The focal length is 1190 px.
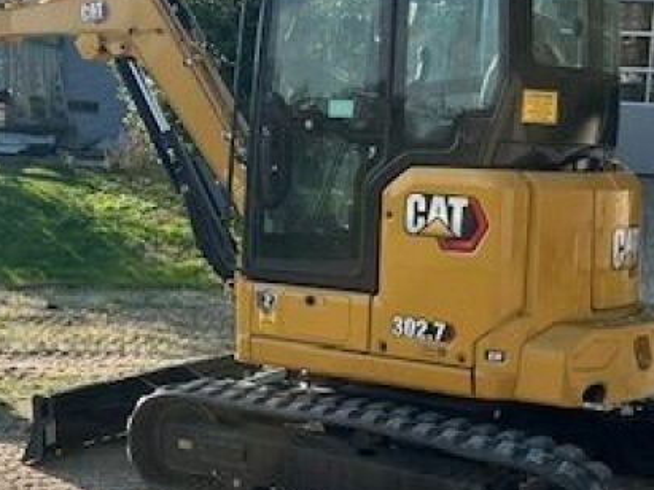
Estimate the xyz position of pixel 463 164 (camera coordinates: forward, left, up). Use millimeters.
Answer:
(5454, -630, 370)

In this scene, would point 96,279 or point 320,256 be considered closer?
point 320,256

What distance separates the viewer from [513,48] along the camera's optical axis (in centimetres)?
536

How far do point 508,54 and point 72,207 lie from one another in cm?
1162

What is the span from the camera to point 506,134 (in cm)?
540

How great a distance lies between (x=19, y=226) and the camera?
15105 millimetres

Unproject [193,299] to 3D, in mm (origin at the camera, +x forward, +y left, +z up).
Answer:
(12833, 1437, -591)

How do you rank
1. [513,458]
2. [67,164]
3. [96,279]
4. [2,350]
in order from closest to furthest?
[513,458]
[2,350]
[96,279]
[67,164]

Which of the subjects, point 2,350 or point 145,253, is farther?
point 145,253

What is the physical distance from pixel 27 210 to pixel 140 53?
892cm

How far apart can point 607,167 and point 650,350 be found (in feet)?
3.05

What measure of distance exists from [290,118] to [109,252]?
29.0 feet

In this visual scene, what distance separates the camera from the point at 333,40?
233 inches

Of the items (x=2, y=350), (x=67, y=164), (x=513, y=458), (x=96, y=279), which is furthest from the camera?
(x=67, y=164)

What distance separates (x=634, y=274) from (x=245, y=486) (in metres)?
2.27

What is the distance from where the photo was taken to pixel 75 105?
25.2 metres

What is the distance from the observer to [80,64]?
1000 inches

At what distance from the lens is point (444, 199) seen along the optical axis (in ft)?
17.8

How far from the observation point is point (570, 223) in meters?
5.45

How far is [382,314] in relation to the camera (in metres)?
5.70

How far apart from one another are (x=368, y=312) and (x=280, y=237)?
27.4 inches

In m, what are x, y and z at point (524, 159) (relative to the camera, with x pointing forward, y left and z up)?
(5.49, -0.91, 0.39)

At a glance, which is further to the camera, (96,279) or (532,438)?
(96,279)
